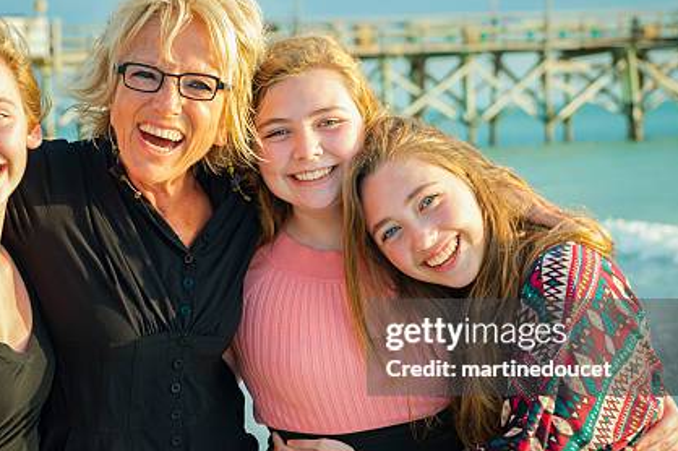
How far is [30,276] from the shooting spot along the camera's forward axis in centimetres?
287

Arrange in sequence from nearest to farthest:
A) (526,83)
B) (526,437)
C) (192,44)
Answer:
(526,437), (192,44), (526,83)

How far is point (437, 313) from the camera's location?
2999mm

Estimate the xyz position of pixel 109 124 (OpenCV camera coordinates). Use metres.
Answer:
(-0.69, -0.30, 3.17)

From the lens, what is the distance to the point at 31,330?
2779mm

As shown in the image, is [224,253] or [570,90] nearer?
[224,253]

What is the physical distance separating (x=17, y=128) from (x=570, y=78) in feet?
121

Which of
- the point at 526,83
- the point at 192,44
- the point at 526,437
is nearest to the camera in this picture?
the point at 526,437

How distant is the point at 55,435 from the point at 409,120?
4.41ft

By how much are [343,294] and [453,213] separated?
41 centimetres

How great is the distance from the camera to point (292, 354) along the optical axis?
2980mm

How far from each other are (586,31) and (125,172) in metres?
28.3

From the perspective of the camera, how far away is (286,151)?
3.06 metres

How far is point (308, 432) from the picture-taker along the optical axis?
300 centimetres

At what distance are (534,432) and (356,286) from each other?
688mm

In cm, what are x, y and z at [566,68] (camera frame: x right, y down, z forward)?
(663, -456, 3157)

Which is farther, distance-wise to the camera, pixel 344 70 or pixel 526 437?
pixel 344 70

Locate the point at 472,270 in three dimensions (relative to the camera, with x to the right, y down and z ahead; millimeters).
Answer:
(357, 119, 2874)

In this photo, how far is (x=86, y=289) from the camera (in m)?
2.84

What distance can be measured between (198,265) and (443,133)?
0.81m

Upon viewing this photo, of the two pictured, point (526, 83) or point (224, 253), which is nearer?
point (224, 253)

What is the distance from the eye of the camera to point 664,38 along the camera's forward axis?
30.6 m

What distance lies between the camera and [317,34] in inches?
128
